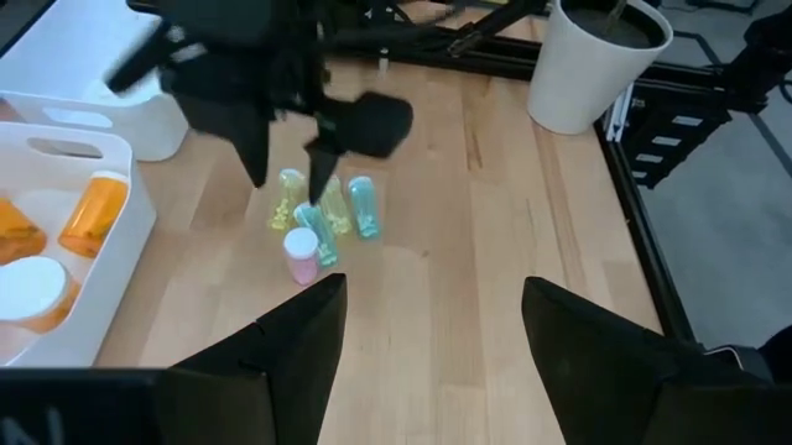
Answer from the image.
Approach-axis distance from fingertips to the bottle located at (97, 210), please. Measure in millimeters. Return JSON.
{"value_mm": 219}
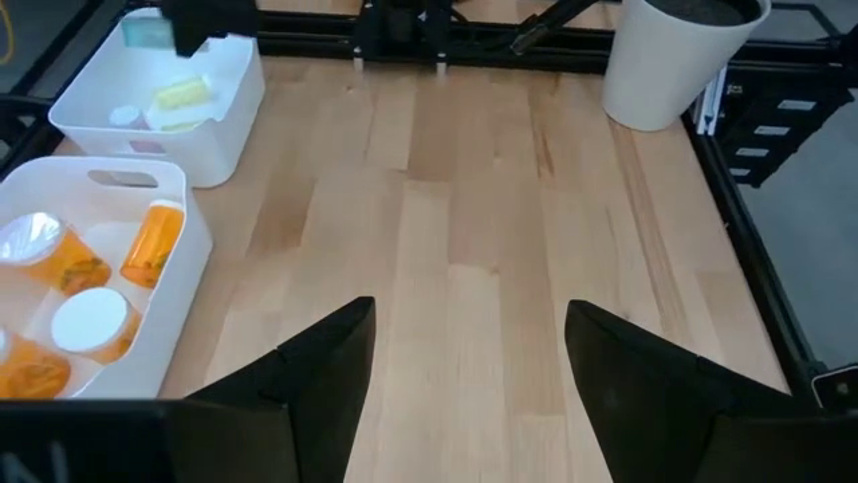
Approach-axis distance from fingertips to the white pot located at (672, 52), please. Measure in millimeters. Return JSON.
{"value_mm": 370}
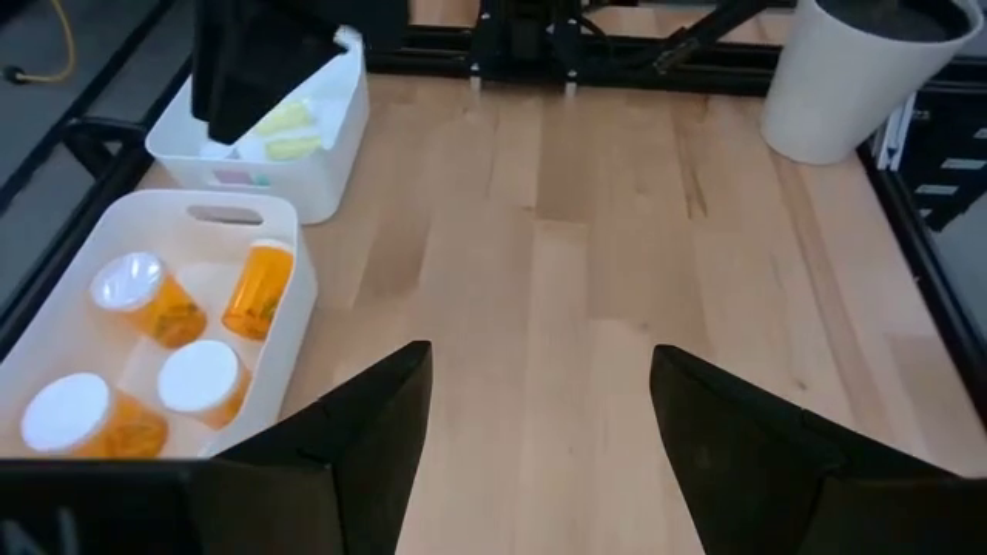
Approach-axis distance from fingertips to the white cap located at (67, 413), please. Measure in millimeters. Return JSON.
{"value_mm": 142}
